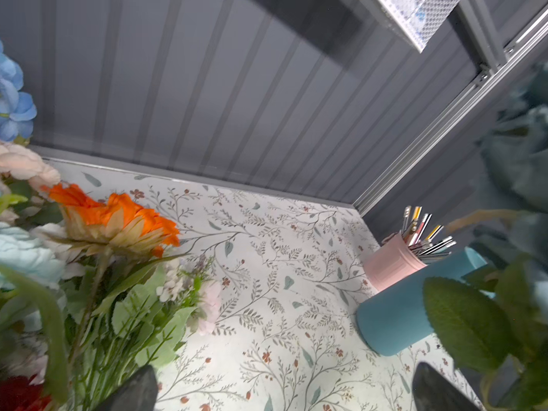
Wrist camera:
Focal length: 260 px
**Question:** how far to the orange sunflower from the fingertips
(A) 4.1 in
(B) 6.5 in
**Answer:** (B)

